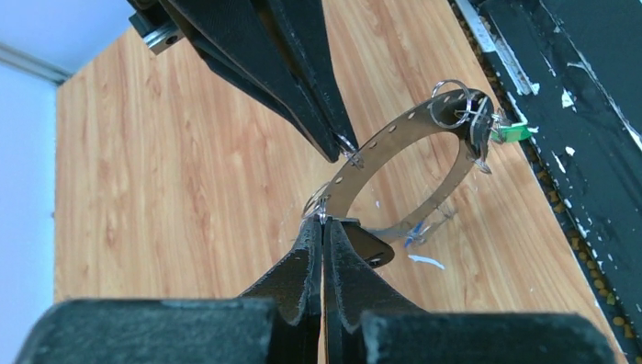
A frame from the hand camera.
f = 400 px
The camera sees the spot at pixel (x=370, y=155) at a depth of 163 mm.
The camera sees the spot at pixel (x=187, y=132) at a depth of 559 mm.
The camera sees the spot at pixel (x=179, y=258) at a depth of 512 mm.
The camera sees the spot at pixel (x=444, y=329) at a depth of 33 mm.
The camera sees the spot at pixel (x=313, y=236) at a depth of 121 mm.
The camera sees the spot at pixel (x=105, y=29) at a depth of 777 mm.
